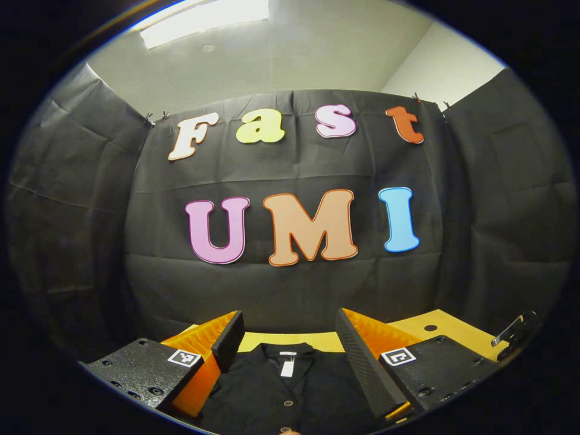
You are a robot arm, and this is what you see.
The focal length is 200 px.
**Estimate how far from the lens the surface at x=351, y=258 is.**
64.5 cm

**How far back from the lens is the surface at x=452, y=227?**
53.7 cm

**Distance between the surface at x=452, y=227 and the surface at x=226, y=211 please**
89.4 cm

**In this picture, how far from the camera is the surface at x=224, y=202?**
72.4 cm

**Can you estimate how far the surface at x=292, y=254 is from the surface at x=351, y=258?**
21.3 cm

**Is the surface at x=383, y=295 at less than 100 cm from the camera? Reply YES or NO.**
YES

